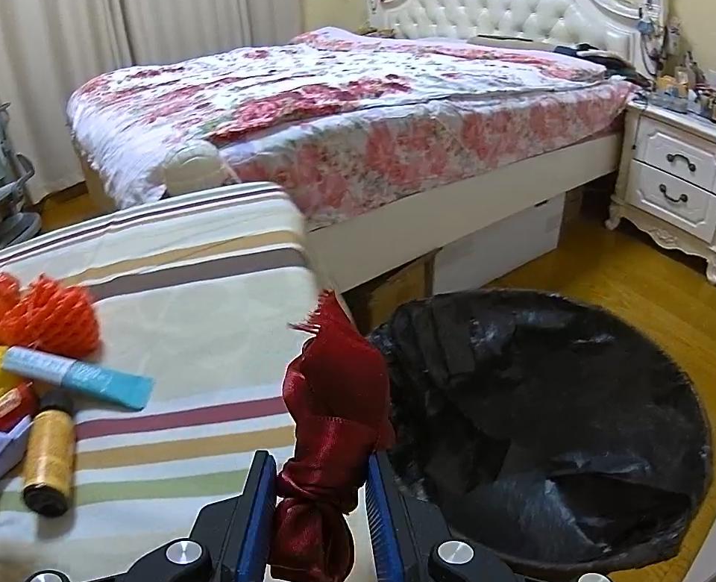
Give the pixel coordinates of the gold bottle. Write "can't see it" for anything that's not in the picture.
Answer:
(49, 457)
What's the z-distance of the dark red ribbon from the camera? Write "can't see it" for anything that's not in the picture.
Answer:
11.5 centimeters
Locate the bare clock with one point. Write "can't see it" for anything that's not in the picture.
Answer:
can't see it
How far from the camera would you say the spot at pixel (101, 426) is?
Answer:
20.3 centimeters
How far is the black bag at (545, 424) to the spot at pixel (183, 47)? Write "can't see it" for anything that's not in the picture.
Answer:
301.9 centimeters
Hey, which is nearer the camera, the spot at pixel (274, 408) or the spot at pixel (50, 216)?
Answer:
the spot at pixel (274, 408)
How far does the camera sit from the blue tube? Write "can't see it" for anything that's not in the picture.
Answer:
21.3 centimeters
